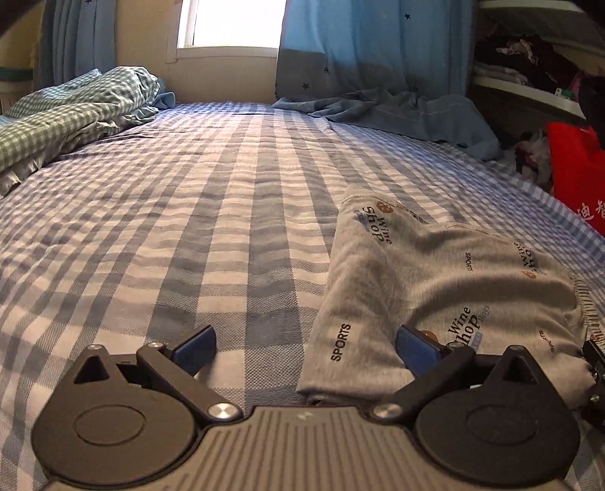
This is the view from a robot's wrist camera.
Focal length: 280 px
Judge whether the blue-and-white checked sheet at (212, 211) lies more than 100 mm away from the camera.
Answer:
yes
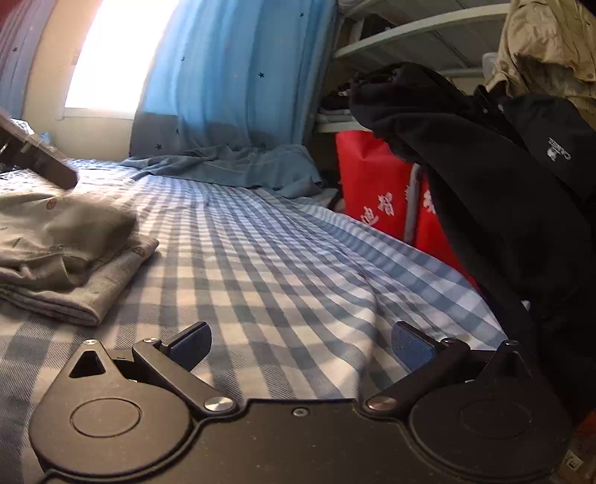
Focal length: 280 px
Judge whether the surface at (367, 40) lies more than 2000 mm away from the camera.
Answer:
no
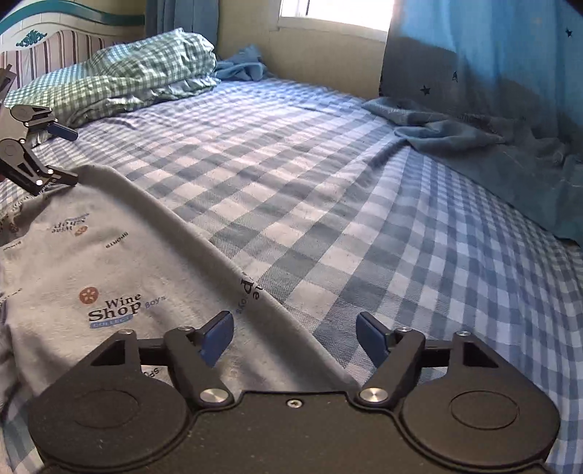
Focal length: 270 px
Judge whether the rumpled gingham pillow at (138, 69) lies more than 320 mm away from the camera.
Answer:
yes
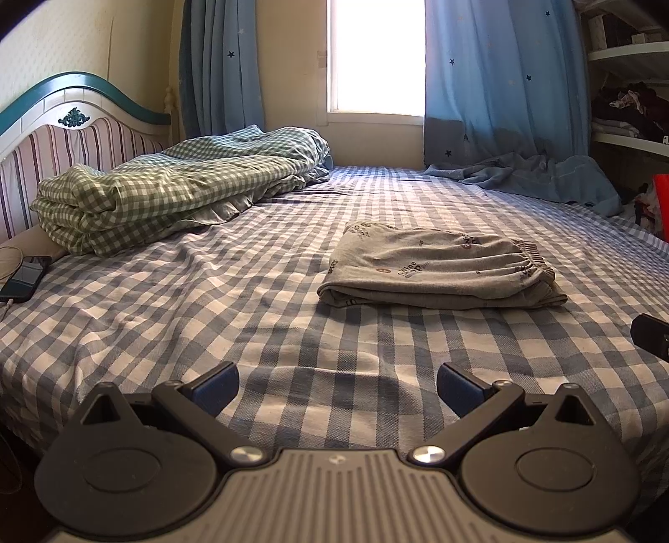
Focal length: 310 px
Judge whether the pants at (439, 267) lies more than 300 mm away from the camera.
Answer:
yes
